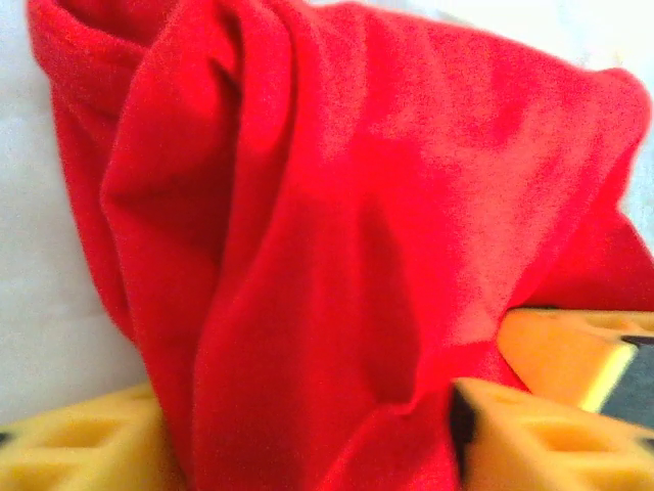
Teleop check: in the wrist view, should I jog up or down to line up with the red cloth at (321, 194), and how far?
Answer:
up: 5.0 centimetres
